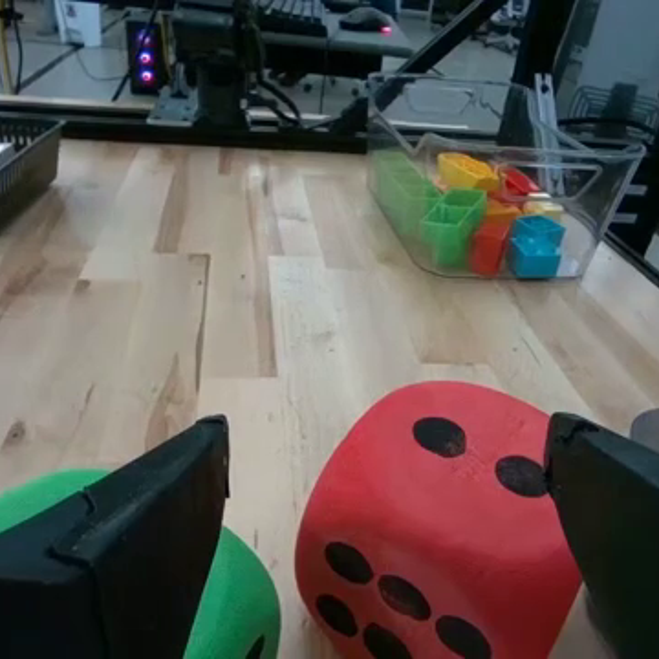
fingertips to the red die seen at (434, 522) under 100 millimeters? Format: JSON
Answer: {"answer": true}
